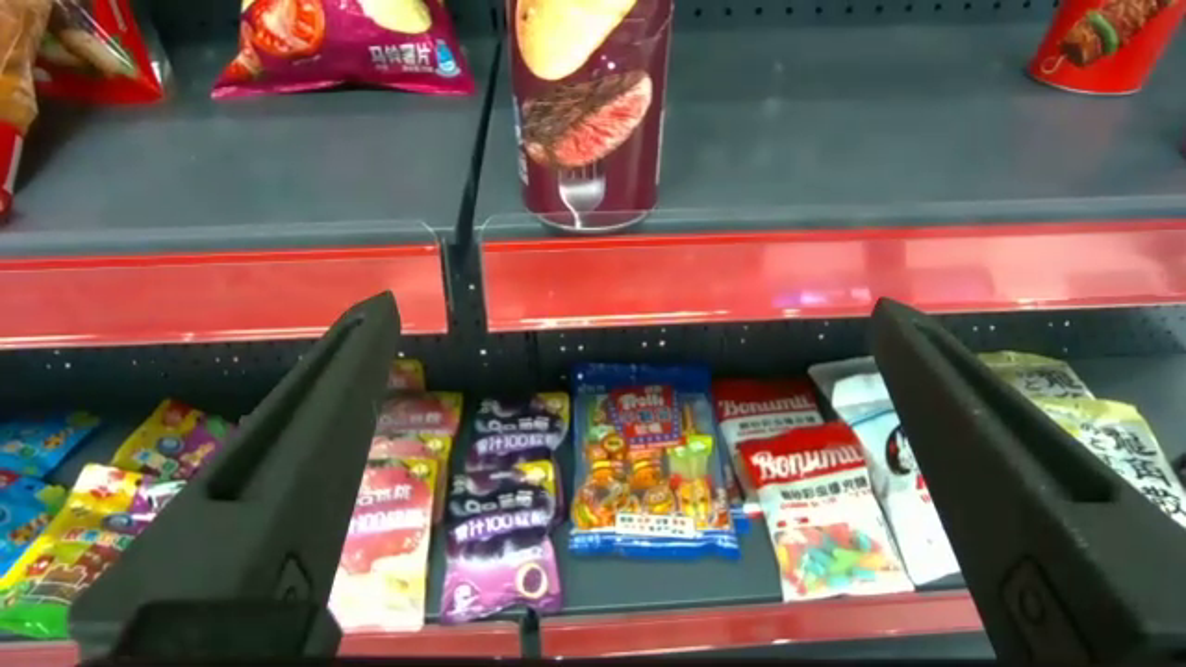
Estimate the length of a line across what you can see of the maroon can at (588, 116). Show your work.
Physical size ~ 6.0 cm
Edge pixels: (516, 116), (662, 116)
Size in pixels = 662 - 516 = 146 px
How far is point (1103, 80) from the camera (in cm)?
39.1
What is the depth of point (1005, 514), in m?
0.083
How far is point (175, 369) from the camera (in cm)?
72.2
